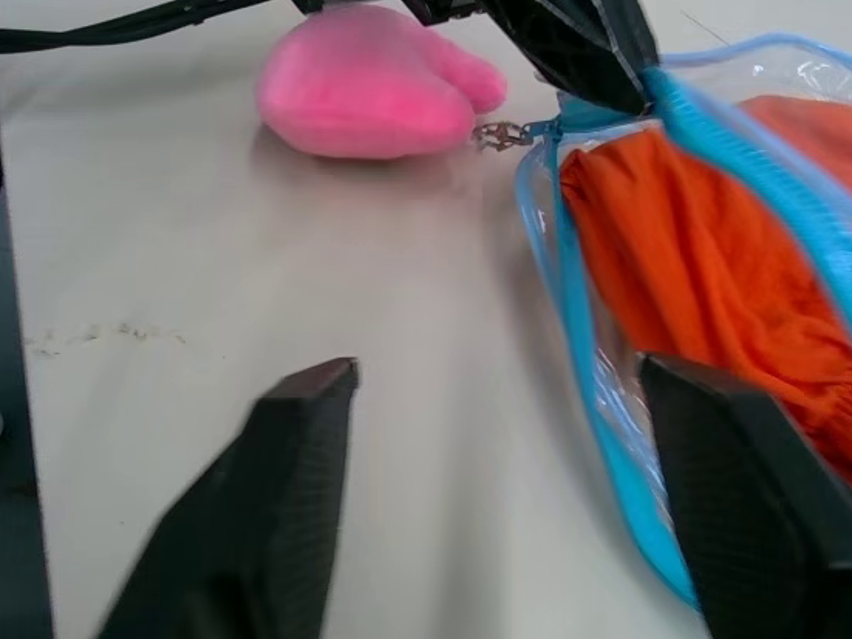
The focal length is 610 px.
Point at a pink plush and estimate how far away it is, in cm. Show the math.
Pixel: (365, 85)
Edges: (278, 42), (461, 143)
Size in the image = sqrt((461 - 278)**2 + (143 - 42)**2) = 209 px
True size ~ 8.0 cm
Depth = focal length * true size / size in the image = 610 * 8.0 / 209 = 23.3 cm
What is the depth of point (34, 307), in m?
0.213
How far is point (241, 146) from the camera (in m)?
0.273
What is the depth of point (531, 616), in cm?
16.8
